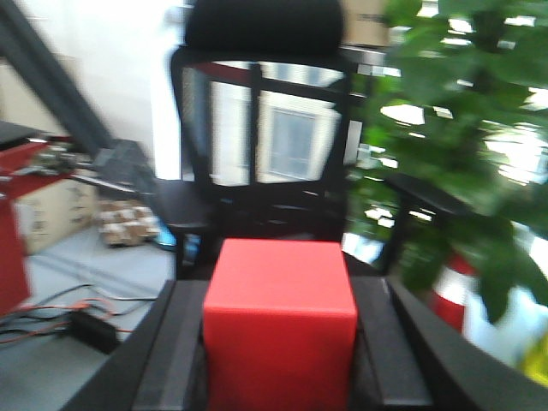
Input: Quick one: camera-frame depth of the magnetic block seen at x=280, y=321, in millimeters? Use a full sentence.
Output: The camera sees the magnetic block seen at x=280, y=321 at a depth of 81 mm.
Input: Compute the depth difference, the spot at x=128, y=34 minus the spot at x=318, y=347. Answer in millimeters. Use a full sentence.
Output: The depth of the spot at x=128, y=34 exceeds that of the spot at x=318, y=347 by 2097 mm.
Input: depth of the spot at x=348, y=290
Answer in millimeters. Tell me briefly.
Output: The depth at the spot at x=348, y=290 is 87 mm.
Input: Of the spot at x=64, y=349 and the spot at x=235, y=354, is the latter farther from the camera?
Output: no
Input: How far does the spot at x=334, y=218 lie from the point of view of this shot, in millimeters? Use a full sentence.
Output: From the lens, the spot at x=334, y=218 is about 1251 mm away.
